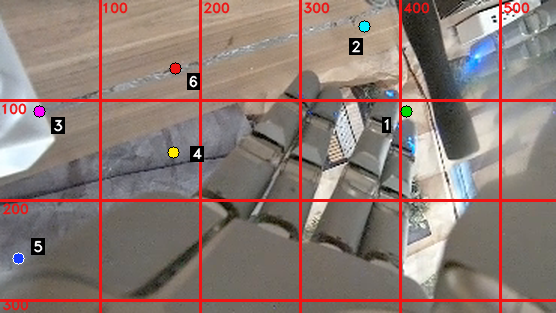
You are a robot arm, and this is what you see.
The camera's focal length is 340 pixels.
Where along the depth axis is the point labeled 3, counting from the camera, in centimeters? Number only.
15.9

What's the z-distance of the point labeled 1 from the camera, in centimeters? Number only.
62.1

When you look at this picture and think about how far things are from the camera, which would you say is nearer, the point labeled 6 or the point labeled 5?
point labeled 6

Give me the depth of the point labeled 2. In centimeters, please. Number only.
39.7

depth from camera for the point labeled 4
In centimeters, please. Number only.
56.3

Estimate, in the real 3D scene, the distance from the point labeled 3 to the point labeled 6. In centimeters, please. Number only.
15.5

